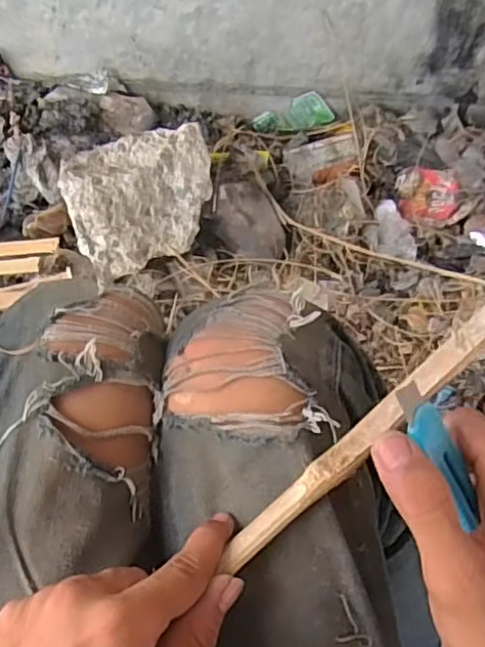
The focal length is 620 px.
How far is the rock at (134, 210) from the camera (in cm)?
90.5
